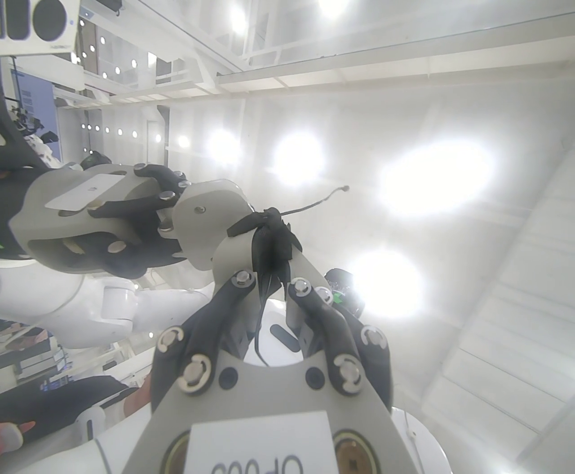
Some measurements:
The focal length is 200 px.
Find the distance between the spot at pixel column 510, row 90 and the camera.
293.5 centimetres, roughly.

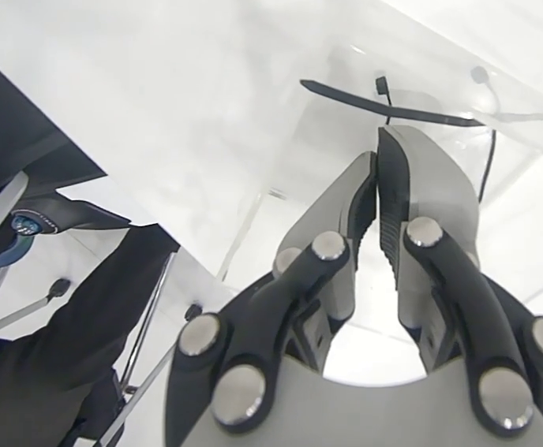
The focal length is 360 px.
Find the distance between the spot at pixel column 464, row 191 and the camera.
8.8 centimetres, roughly.

